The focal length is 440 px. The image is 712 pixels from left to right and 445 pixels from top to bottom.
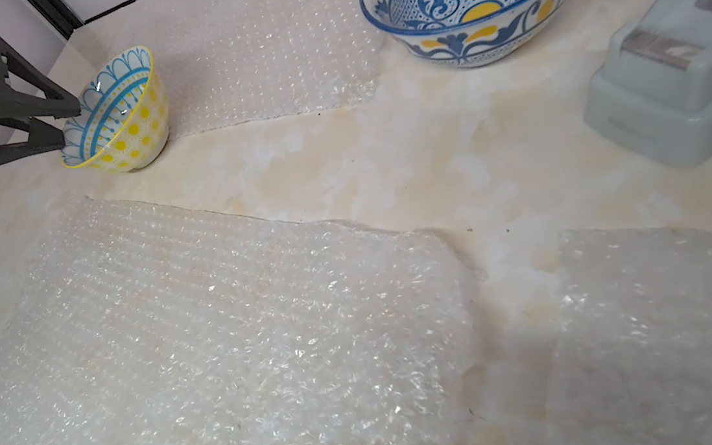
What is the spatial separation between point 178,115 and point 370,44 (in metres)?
0.20

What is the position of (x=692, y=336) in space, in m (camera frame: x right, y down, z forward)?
(0.122, 0.041, 0.183)

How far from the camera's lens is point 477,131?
27.4cm

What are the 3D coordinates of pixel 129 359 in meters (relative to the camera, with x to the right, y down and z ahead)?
(-0.164, 0.092, 0.285)

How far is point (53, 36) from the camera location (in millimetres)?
724

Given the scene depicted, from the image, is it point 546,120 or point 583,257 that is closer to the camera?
point 583,257

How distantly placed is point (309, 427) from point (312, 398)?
0.045ft

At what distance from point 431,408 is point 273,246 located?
0.462 ft

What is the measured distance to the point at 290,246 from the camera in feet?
0.93

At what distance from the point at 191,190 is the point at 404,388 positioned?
0.24m

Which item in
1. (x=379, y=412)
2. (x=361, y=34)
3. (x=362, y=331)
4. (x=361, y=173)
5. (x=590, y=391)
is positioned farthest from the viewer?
(x=361, y=34)

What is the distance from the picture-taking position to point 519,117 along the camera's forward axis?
26.7 cm

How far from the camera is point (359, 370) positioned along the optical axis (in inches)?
8.69

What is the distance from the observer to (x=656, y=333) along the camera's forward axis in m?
0.19

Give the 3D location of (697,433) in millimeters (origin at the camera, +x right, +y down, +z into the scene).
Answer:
(115, 69, 167)

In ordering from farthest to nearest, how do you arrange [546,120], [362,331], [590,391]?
[546,120] > [362,331] > [590,391]

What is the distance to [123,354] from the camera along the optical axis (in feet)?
0.95

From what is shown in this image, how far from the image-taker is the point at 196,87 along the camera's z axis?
439 mm

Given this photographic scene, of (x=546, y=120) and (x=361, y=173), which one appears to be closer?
(x=546, y=120)

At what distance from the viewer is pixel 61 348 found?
32.0 centimetres

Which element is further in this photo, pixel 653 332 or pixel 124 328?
pixel 124 328

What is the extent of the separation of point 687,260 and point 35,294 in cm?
48.3

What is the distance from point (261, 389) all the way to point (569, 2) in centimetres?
27.5
